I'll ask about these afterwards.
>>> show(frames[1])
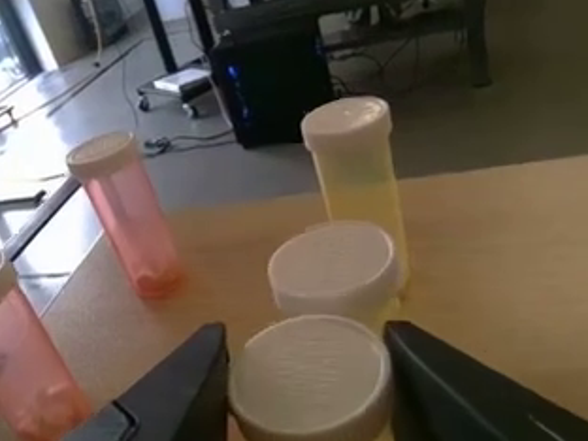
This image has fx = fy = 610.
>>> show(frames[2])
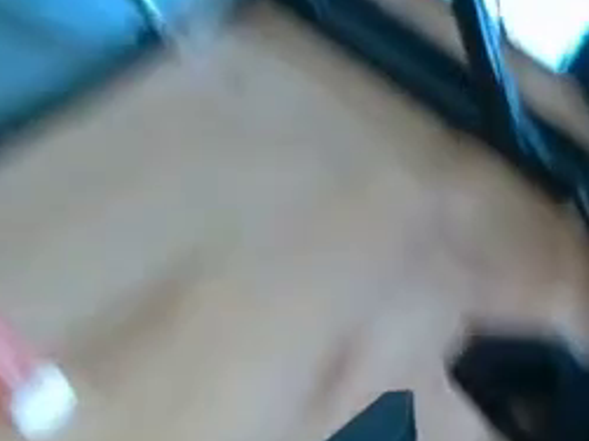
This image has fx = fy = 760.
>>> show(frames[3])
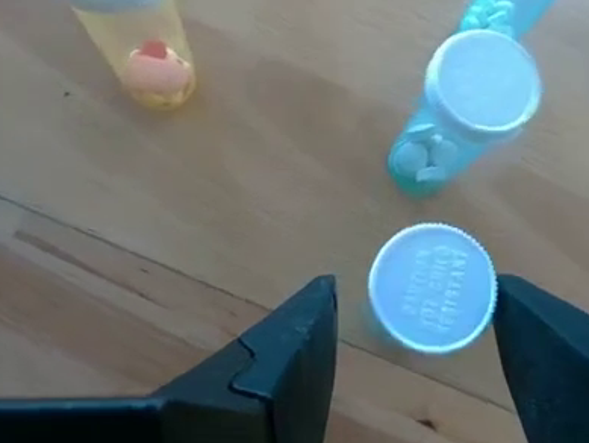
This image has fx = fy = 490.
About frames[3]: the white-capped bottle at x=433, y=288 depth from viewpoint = 9.3 centimeters
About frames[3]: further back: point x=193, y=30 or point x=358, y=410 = point x=358, y=410
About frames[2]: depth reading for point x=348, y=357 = 44.0 centimeters
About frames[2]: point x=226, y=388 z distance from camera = 40.6 centimeters
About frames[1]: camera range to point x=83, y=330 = 23.6 centimeters
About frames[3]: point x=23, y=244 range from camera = 30.7 centimeters
